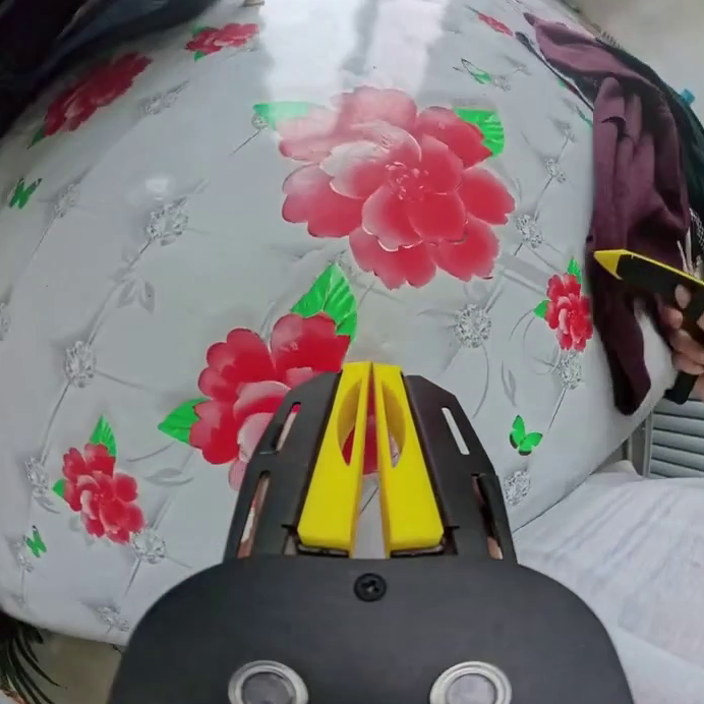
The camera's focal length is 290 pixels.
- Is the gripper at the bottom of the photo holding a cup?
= No, it isn't.
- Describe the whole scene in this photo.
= A black gripper with yellow fingertips points over a glossy, pale surface printed with red flowers, green leaves and butterflies. A dark burgundy piece of fabric is draped at the right, where a hand is near another black and yellow device. White fabric fills the lower right corner.
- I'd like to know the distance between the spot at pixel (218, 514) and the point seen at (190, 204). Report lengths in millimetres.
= 216
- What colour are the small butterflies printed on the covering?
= Green
